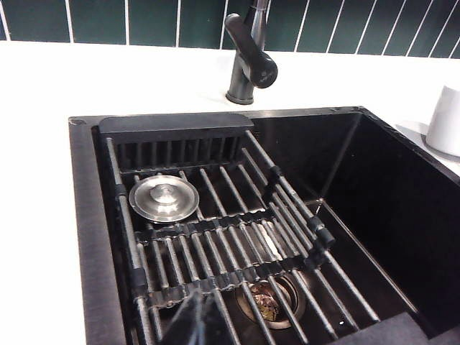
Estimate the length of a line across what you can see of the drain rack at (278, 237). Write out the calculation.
Actual size ≈ 19.7 cm
Edges: (128, 253), (319, 220)
Size in the image = sqrt((319 - 128)^2 + (253 - 220)^2) = 194 px
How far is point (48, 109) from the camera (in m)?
0.42
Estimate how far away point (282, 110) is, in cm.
54.4
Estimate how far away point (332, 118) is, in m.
0.57
